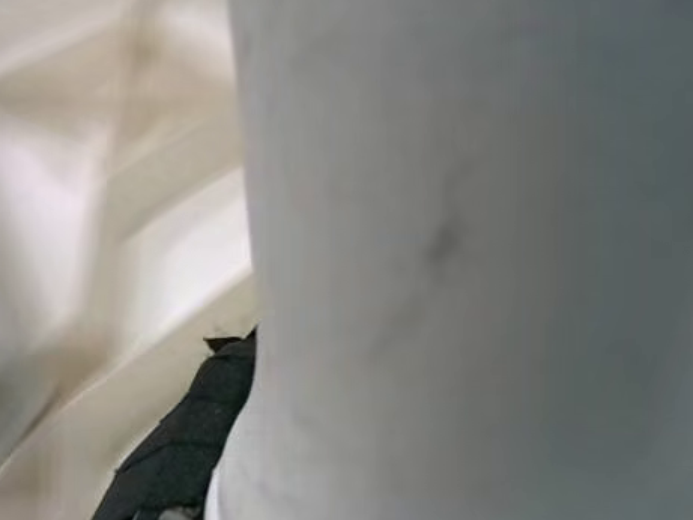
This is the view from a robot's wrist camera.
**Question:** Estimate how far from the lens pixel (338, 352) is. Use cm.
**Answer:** approximately 6.5 centimeters

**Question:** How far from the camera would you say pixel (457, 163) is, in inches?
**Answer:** approximately 2.3 inches

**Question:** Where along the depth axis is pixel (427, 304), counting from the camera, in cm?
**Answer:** approximately 6.1 centimeters

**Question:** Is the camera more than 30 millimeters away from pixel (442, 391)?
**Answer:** yes

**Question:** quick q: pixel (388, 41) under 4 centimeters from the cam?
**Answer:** no

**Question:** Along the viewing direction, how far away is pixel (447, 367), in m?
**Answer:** approximately 0.061 meters

